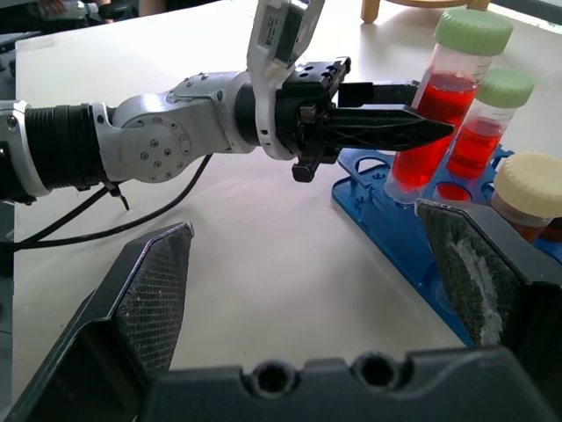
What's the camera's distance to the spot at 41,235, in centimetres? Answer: 28.1 centimetres
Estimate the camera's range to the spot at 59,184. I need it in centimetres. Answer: 22.8 centimetres
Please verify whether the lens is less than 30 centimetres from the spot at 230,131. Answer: Yes
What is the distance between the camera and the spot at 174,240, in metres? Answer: 0.091 metres
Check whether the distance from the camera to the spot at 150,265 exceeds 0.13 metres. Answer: No
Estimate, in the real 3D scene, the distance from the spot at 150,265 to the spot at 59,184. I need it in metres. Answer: 0.194 metres
